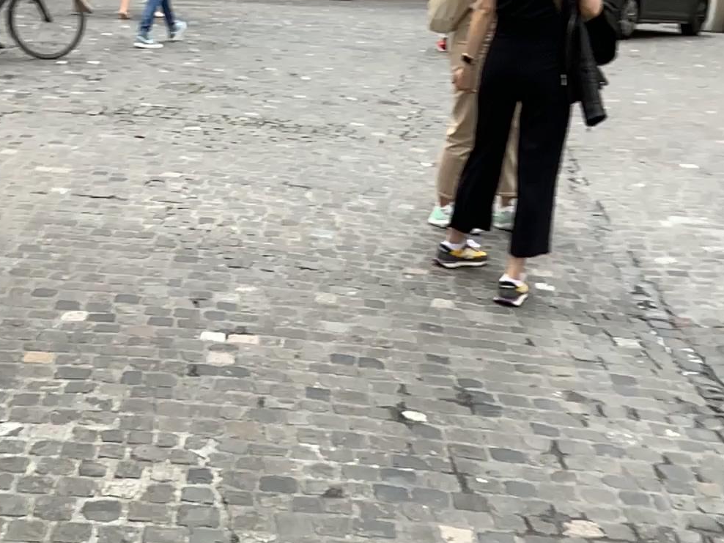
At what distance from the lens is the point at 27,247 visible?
4.65 metres

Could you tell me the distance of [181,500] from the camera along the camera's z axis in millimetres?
2838

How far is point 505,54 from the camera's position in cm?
447

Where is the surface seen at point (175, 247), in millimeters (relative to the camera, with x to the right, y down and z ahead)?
(-772, -100, 4803)

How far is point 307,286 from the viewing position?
450 centimetres

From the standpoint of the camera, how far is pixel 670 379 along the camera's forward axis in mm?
4020

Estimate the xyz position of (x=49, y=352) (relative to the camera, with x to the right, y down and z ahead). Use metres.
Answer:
(-0.99, 0.26, 3.64)

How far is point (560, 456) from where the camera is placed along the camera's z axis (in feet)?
11.0

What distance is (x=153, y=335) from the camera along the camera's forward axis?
12.7 ft

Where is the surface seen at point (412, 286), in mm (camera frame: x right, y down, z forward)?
(194, 56, 4639)

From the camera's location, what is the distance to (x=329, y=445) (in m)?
3.24

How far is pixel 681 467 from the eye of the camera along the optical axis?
3.39 metres
